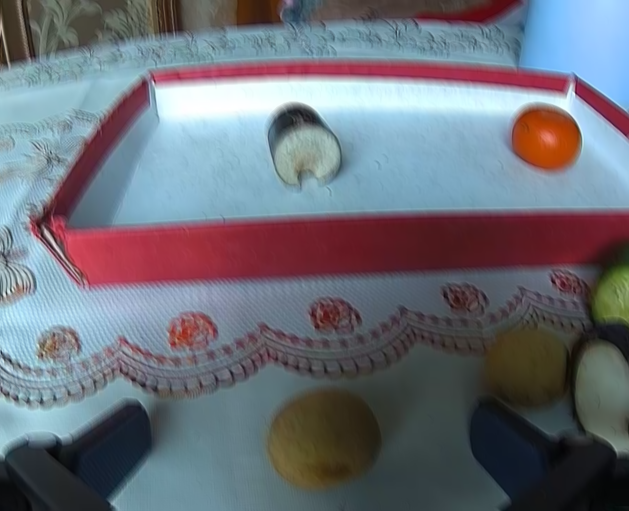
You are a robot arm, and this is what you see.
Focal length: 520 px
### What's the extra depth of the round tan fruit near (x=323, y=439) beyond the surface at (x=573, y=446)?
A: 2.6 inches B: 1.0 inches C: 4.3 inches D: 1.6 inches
D

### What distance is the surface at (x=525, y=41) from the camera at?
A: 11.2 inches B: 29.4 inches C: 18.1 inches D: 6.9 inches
C

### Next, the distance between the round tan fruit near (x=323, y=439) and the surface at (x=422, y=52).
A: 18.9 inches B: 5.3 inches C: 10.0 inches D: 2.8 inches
A

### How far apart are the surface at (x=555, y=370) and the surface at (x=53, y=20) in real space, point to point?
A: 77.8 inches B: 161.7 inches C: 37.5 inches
C

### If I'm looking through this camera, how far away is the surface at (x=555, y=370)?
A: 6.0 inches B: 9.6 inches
A

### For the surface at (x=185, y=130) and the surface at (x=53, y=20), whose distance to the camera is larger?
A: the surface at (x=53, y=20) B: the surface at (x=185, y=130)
A

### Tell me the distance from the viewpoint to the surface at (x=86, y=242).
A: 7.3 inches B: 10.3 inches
A

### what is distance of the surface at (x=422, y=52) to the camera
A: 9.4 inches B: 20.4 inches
B

